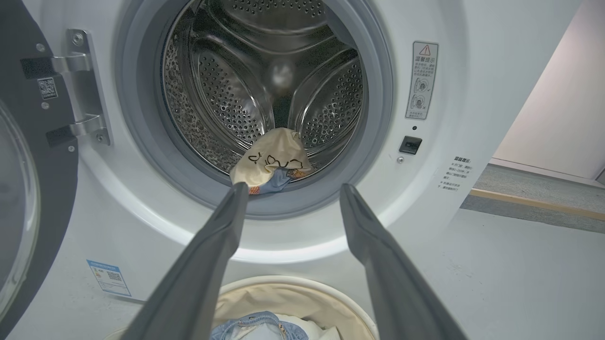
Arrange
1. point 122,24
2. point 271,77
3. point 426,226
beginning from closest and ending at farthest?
point 122,24
point 426,226
point 271,77

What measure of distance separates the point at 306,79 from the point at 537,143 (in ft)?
5.20

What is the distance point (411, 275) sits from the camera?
6.3 centimetres

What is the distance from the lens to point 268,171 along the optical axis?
0.40 metres

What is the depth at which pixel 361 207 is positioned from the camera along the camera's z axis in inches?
3.50

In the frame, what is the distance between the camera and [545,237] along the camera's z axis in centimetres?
100.4

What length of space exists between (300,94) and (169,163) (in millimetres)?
397

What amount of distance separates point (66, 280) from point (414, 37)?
2.719ft

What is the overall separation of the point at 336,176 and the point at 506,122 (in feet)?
0.68

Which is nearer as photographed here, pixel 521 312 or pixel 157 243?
pixel 157 243

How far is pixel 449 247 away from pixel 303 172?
0.77m

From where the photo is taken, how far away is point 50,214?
24.6cm

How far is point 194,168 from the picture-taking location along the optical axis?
377mm

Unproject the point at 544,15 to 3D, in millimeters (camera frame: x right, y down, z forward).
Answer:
(233, -144, 201)

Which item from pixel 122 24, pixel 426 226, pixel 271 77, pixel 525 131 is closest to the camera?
pixel 122 24

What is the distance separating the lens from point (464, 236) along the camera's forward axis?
0.93 metres

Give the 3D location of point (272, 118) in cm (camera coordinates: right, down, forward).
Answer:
(-8.3, -13.5, 66.5)

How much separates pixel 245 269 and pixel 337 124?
44.1cm

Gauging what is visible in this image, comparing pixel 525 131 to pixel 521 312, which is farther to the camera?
pixel 525 131

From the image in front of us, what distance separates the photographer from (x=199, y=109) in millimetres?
642

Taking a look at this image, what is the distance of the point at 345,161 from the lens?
323 millimetres

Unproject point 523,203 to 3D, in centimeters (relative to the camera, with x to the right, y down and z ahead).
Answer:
(108.1, 18.4, 107.6)

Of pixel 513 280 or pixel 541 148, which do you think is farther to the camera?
pixel 541 148
